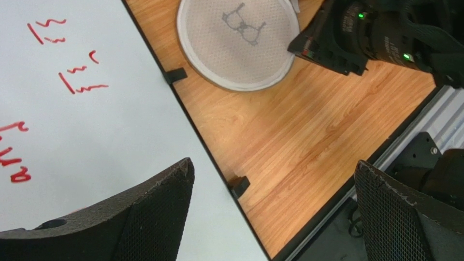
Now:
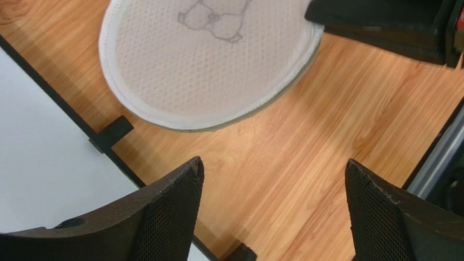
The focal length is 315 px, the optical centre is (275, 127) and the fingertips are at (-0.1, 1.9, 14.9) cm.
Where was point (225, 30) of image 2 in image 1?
[249, 35]
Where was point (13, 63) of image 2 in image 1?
[131, 20]
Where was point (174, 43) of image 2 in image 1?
[219, 32]
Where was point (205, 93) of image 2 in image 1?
[234, 68]
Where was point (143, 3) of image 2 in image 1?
[203, 2]
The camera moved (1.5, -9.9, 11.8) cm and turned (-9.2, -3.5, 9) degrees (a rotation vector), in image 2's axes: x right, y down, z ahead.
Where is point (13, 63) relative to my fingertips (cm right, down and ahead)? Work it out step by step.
Same point in image 1: (131, 20)
Lens distortion: small
With the camera's turn undone = (131, 20) rotated by (9.2, 3.5, -9) degrees = (126, -12)
Parallax in x = 126 - 13 = 113 px
Pixels from centre = 126 - 275 = -149 px
Depth = (focal length · move right - pixels from centre · move ahead) / parallax = (315 · 1.5 - (-149) · 11.8) / 113 = (472.5 - (-1758.2)) / 113 = 2230.7 / 113 = 19.7 cm
Right of the camera ≈ -16.6 cm
Down from the camera ≈ -4.1 cm
Offset = (right, down, depth) - fingertips = (-16.6, -4.1, 19.7) - (-0.1, 1.9, 14.9) = (-16.5, -6.0, 4.8) cm
Would the fingertips close on that exact spot? no
